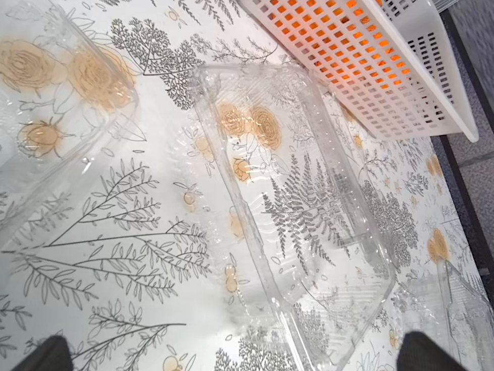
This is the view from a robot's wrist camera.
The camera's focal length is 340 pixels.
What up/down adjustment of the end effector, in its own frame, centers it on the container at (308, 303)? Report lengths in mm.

It's 126mm down in the gripper's frame.

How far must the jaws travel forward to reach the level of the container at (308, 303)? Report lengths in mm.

I'd say 124mm.

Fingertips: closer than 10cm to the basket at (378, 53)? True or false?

False.

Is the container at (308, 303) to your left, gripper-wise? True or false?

False.

